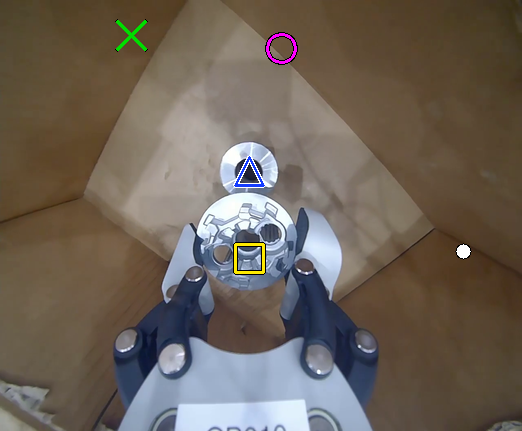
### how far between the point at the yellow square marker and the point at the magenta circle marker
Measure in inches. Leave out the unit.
5.8

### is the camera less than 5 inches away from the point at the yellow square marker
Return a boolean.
true

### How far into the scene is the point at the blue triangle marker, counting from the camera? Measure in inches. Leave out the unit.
5.5

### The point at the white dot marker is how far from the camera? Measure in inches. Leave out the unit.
5.7

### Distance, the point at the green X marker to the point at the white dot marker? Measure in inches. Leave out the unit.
11.3

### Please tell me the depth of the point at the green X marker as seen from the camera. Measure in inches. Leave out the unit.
4.8

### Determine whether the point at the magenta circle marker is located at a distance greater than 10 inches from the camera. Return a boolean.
false

